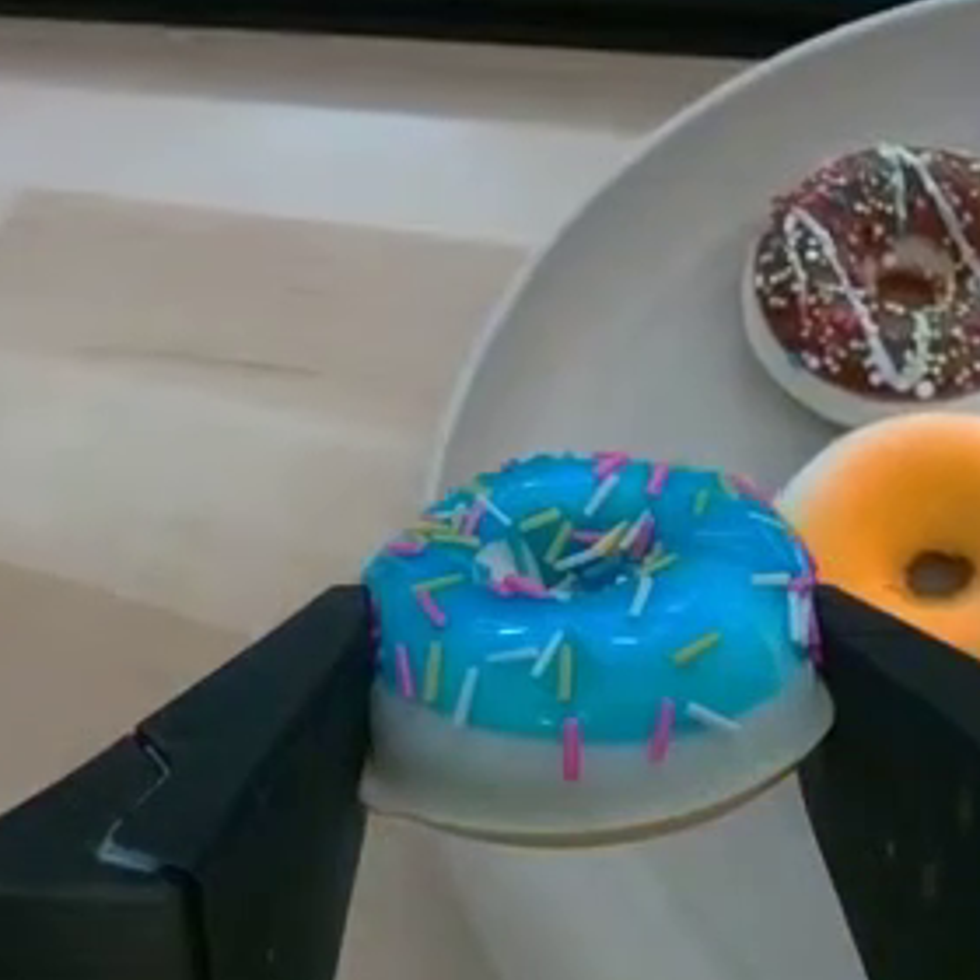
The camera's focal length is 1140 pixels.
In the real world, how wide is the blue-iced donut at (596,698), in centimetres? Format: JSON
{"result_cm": 3.5}
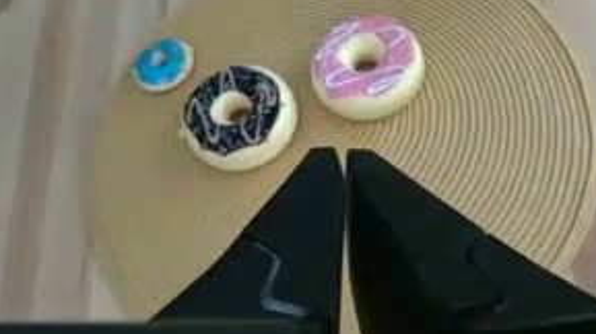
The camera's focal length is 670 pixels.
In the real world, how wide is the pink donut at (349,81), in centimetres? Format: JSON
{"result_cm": 7.3}
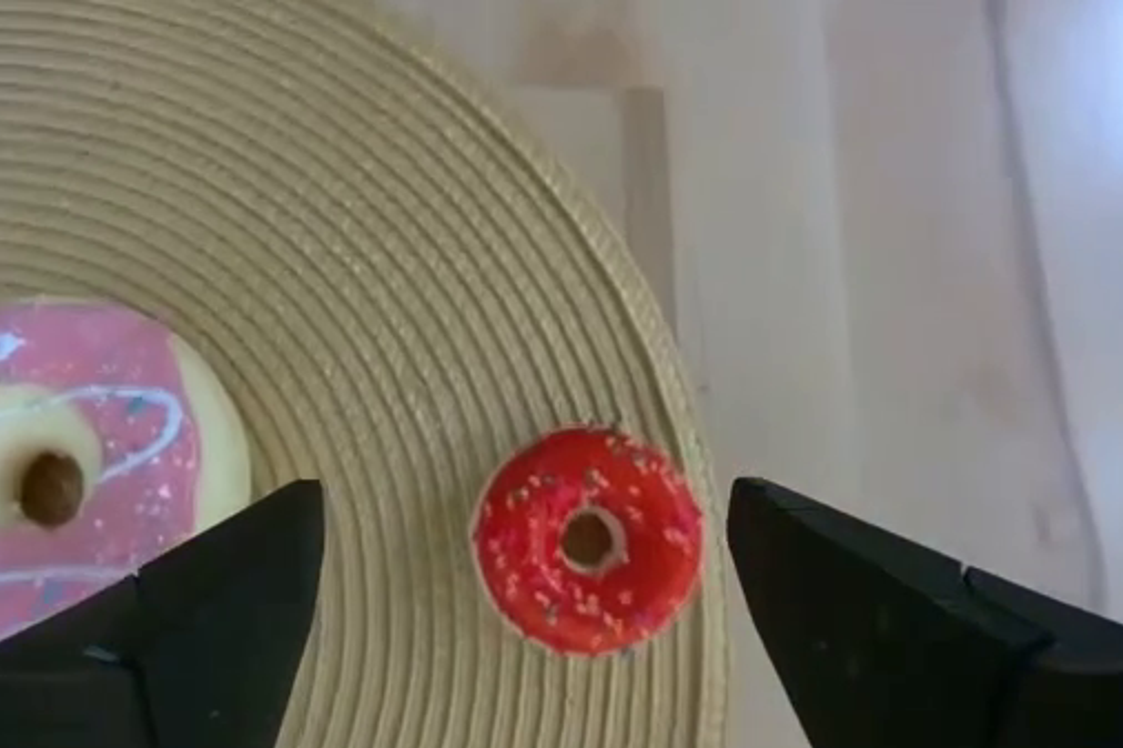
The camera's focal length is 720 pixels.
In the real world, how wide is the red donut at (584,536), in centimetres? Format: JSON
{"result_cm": 4.7}
